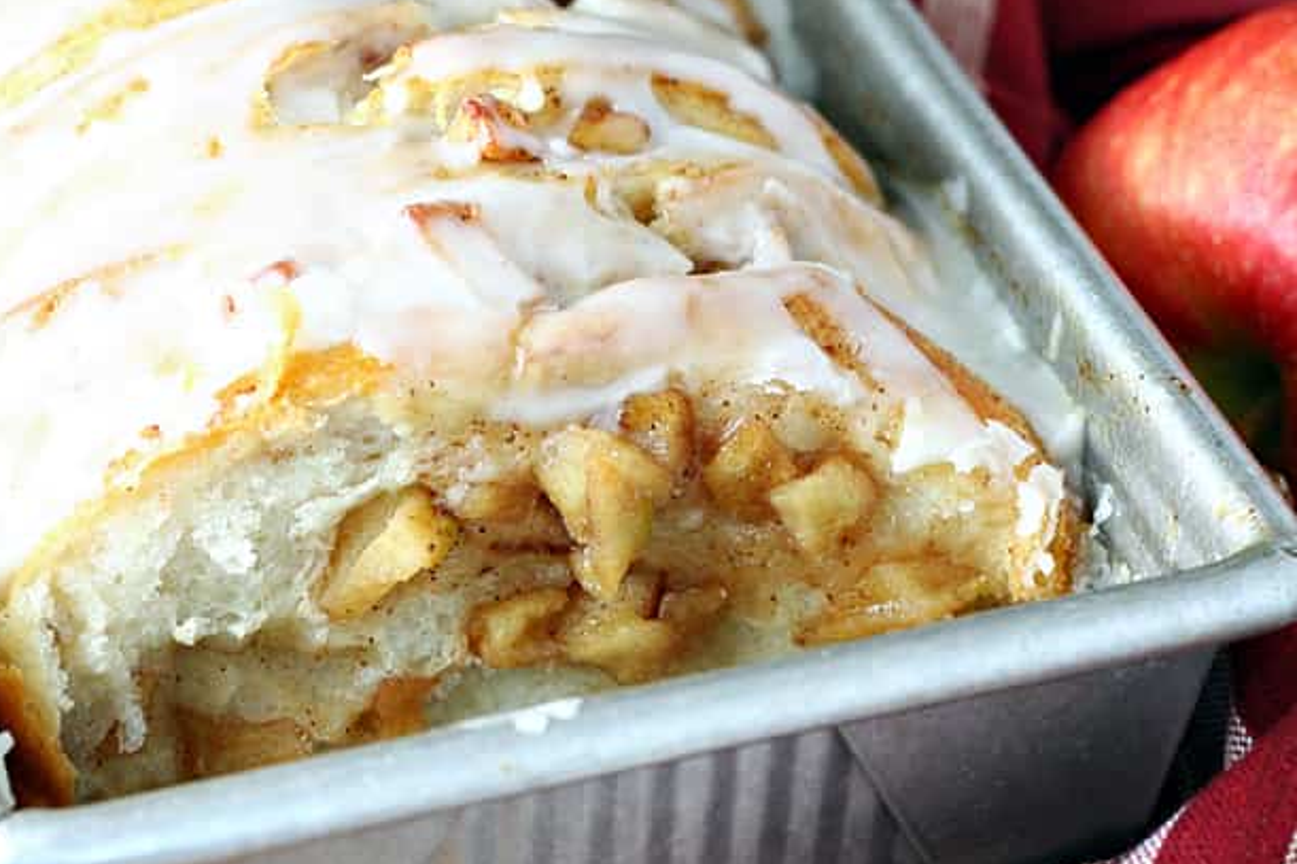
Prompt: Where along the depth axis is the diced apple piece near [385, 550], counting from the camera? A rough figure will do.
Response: 40 cm, roughly.

